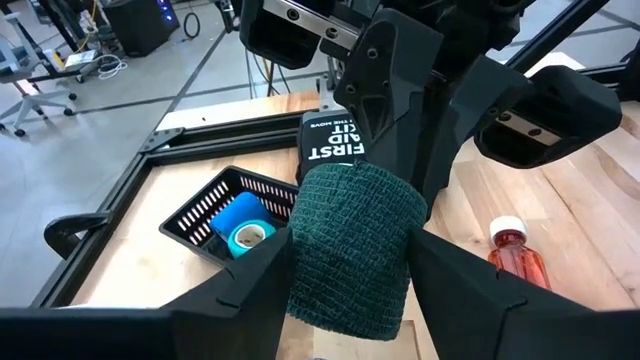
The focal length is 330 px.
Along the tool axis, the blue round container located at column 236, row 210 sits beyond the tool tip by 8.5 in.
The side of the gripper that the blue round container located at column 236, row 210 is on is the left.
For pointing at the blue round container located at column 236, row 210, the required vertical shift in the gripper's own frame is down.
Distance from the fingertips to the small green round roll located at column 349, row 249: 0.4 in.
